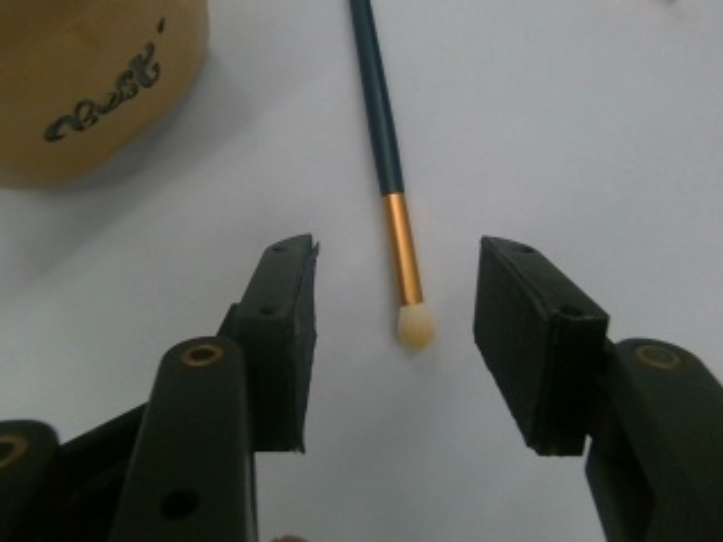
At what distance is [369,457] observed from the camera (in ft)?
0.499

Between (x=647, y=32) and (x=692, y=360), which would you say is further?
(x=647, y=32)

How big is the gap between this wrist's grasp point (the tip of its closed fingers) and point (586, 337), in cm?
4.6

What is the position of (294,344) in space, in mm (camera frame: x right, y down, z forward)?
(-11, 12, 79)

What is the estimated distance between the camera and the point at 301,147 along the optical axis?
0.507 feet

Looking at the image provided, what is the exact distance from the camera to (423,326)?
14.9cm

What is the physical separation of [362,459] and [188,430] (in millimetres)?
104

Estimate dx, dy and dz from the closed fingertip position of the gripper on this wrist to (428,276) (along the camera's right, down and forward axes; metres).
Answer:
(0.015, 0.000, 0.046)

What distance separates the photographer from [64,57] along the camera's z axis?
0.095 meters

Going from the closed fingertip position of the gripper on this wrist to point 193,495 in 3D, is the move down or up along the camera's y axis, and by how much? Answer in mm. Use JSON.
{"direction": "down", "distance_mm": 21}

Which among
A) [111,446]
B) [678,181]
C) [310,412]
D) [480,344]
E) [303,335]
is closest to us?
[111,446]

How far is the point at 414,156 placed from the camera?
0.523 feet

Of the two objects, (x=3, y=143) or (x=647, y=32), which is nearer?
(x=3, y=143)

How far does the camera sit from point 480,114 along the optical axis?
163 millimetres

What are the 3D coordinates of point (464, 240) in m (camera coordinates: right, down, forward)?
(0.033, -0.010, 0.160)

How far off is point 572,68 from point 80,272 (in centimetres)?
17.3

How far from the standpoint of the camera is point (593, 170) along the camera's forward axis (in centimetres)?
16.8

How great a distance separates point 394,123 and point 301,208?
41mm

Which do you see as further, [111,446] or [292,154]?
[292,154]

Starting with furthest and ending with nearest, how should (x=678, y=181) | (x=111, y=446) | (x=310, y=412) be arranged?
(x=678, y=181), (x=310, y=412), (x=111, y=446)

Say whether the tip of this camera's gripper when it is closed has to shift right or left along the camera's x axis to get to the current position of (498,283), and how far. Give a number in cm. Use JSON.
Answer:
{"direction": "right", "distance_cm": 2.0}

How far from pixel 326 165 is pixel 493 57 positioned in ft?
0.224

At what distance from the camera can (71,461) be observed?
62mm

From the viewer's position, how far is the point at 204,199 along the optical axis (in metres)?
0.149

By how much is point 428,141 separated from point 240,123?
0.060 metres

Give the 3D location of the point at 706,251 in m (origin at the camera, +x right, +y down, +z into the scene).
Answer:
(0.120, -0.007, 0.172)

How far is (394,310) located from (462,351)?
0.026 metres
